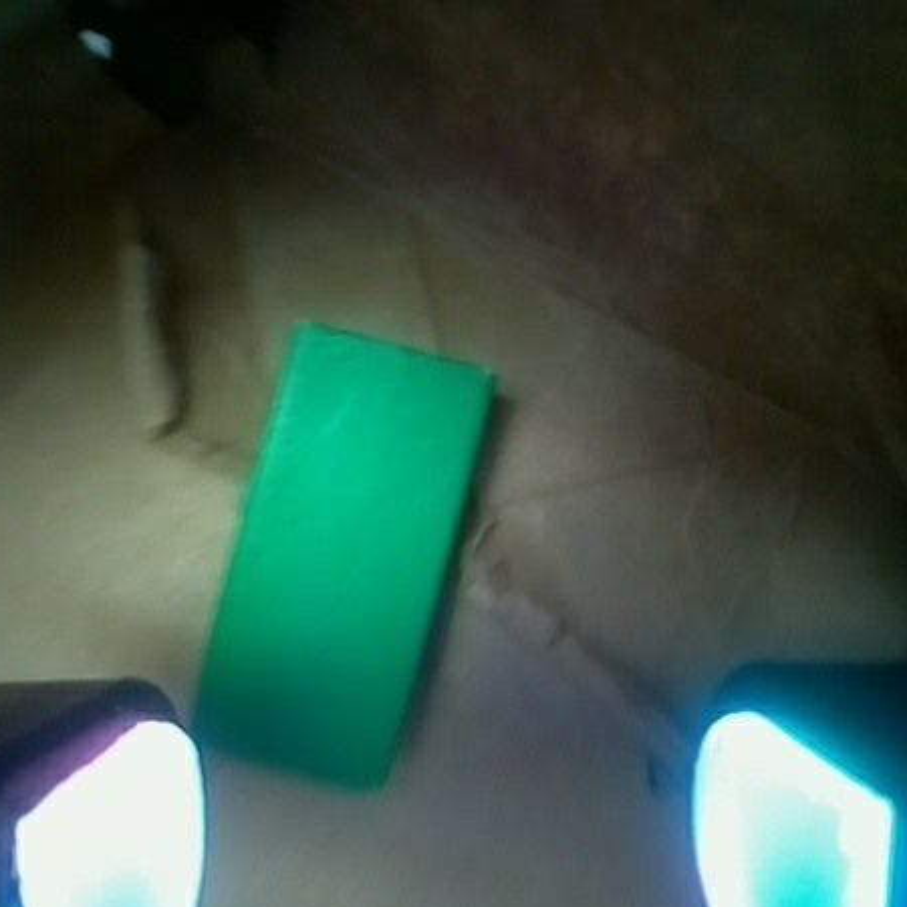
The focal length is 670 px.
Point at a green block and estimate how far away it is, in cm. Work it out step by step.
Location: (349, 555)
Edge pixels: (288, 771), (406, 348)
Span in the image = √((406 - 288)² + (771 - 348)²) = 439 px
Real span ≈ 6.3 cm
Distance = focal length × real span / span in the image = 670 × 6.3 / 439 = 9.6 cm
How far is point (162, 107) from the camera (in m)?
0.11
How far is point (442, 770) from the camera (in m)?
0.10
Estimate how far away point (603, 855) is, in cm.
10.1
